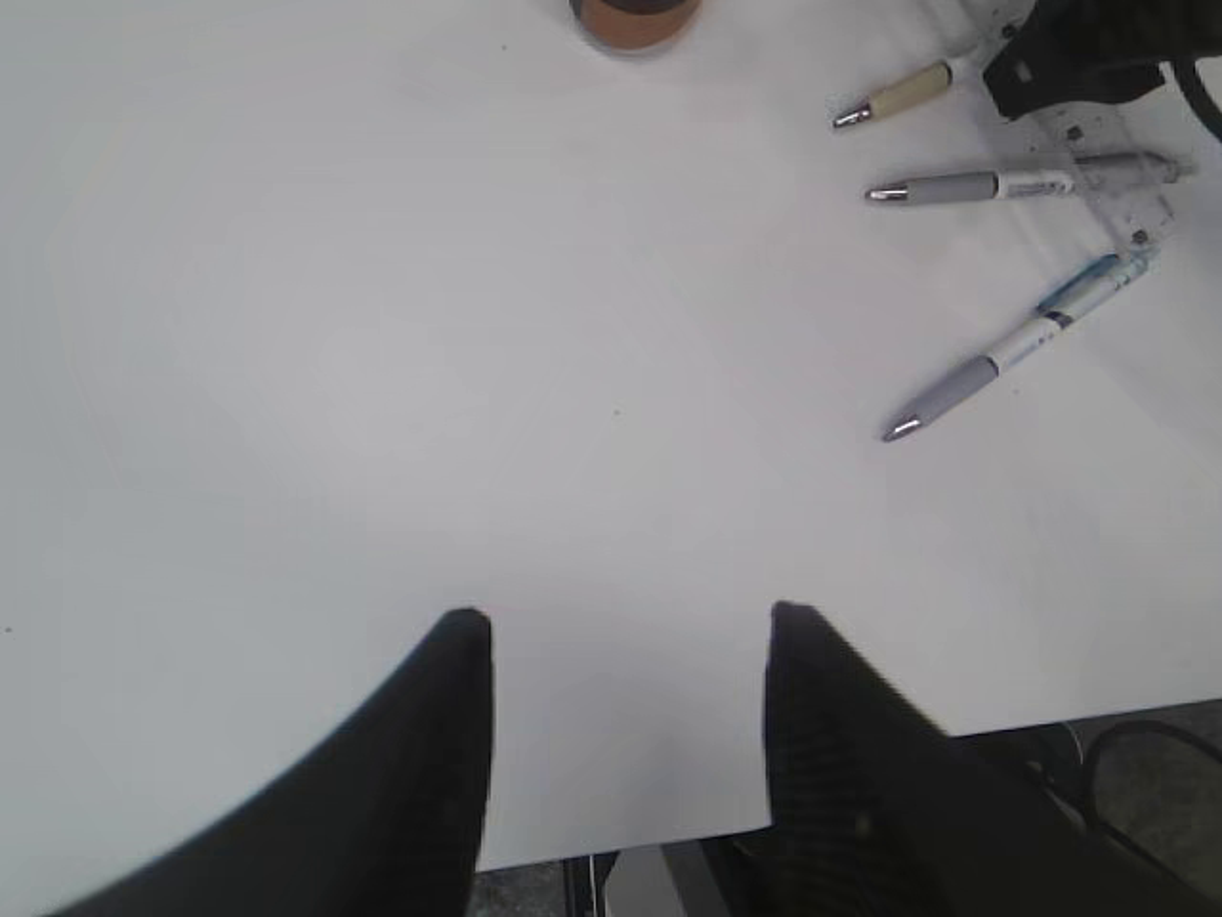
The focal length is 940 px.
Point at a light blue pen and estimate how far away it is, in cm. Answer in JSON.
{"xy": [1114, 272], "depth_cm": 40.4}
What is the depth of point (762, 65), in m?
0.410
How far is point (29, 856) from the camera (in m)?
0.355
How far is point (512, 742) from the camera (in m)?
0.373
